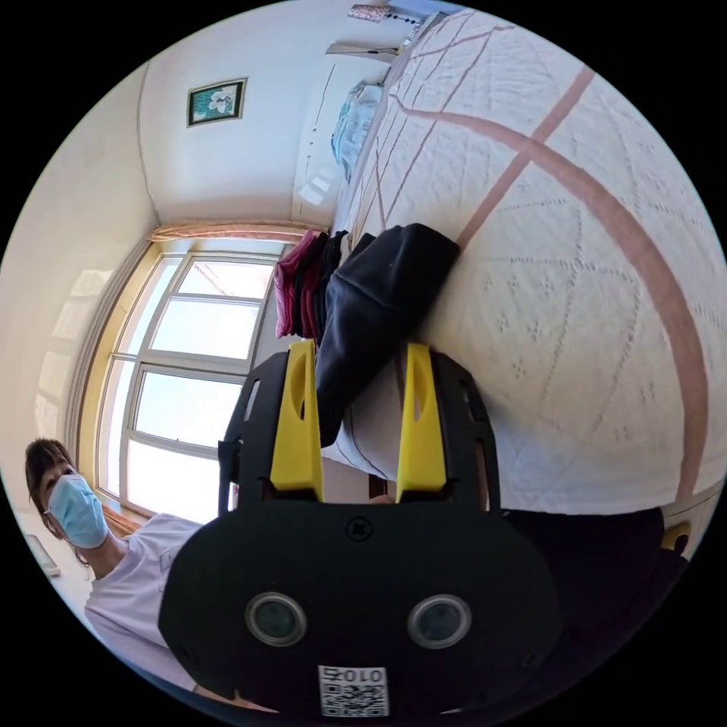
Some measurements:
| more distant: the surface at (369, 198) or the surface at (191, 400) | the surface at (191, 400) |
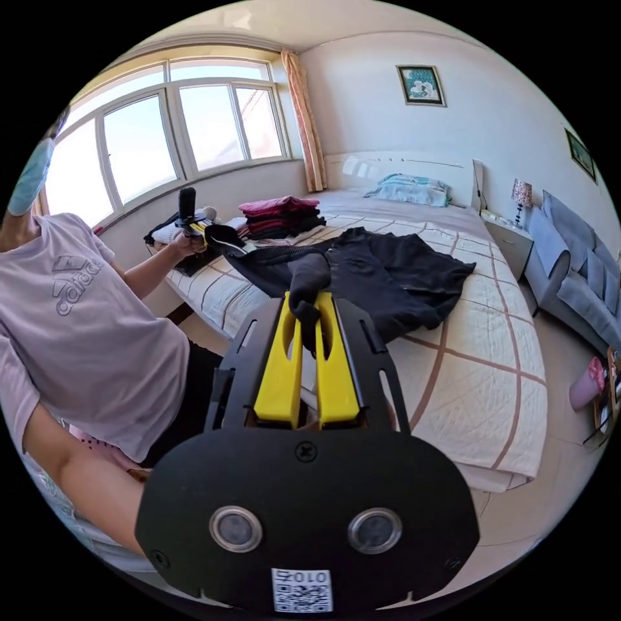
| more distant: the surface at (169, 195) or the surface at (397, 450) | the surface at (169, 195) |
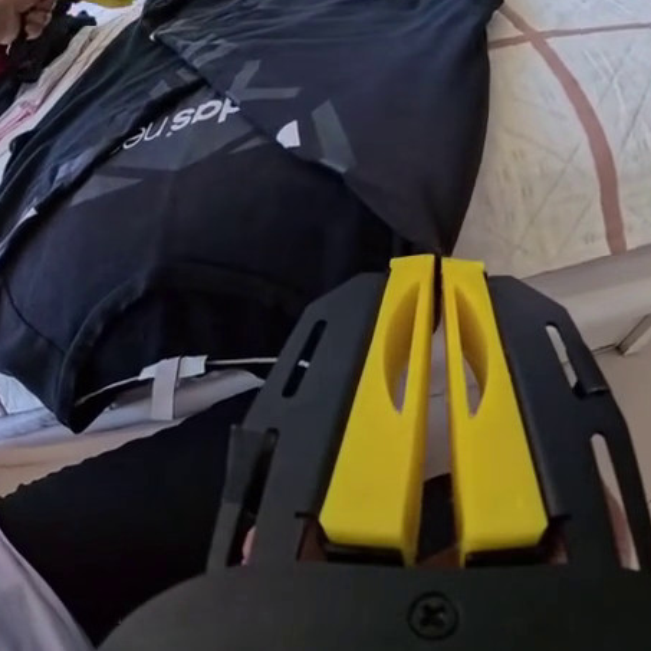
| more distant: the surface at (618, 265) or the surface at (564, 178) | the surface at (618, 265) |
